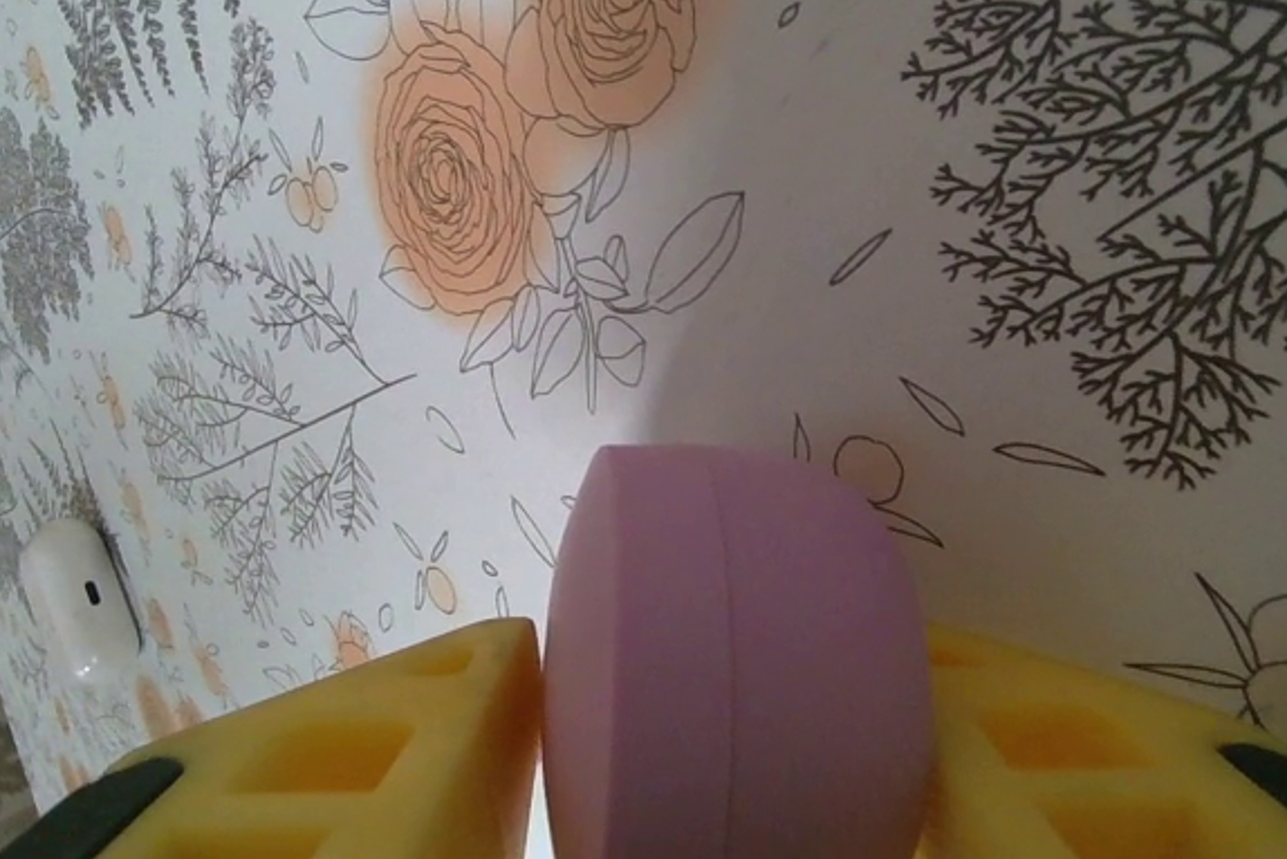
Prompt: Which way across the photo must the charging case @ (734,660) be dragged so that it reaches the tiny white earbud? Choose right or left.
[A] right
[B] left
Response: B

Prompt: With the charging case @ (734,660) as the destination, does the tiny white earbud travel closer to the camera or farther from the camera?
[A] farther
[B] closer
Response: B

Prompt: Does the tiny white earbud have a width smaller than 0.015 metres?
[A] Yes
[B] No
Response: B

